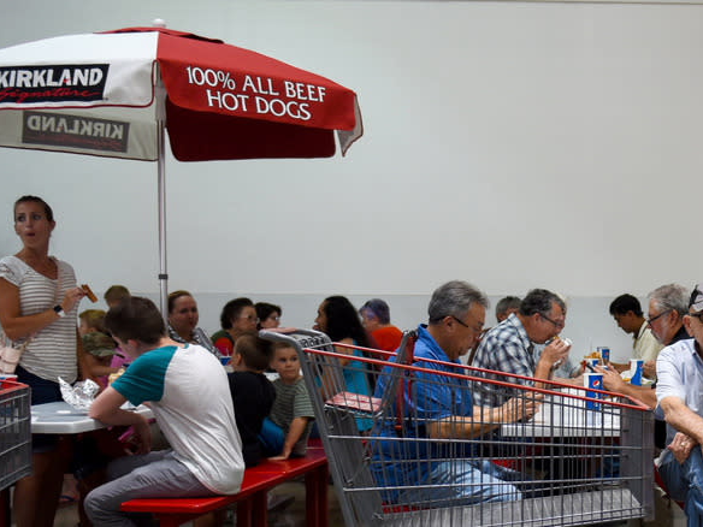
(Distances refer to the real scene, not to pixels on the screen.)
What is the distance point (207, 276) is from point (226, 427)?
5376 millimetres

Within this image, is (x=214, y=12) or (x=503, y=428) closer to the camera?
(x=503, y=428)

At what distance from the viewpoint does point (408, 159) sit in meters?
8.77

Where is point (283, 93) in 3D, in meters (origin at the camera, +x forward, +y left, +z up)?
(4.38, 0.33, 0.84)

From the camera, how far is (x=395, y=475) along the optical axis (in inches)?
114

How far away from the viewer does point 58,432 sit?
11.4ft

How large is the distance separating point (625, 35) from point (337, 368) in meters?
7.01

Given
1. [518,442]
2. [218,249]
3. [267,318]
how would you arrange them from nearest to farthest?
[518,442]
[267,318]
[218,249]

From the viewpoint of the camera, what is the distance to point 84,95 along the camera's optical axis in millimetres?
3963

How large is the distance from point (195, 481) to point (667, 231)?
6621mm

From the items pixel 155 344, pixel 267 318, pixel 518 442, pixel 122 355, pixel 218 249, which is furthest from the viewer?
pixel 218 249

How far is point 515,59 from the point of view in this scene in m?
8.75

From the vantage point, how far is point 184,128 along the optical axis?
5651mm

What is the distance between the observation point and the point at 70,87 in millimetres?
4004

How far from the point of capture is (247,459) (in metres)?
3.99

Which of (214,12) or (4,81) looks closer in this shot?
(4,81)

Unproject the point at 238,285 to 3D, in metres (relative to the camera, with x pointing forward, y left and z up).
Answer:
(8.75, 1.10, -0.22)

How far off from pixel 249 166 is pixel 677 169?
420 cm

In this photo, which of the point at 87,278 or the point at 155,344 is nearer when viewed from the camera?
the point at 155,344

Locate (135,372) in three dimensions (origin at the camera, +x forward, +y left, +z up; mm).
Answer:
(3312, 801, -404)

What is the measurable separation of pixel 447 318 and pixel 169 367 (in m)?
1.09

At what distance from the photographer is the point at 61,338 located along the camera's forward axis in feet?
14.4

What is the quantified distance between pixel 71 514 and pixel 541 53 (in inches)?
239
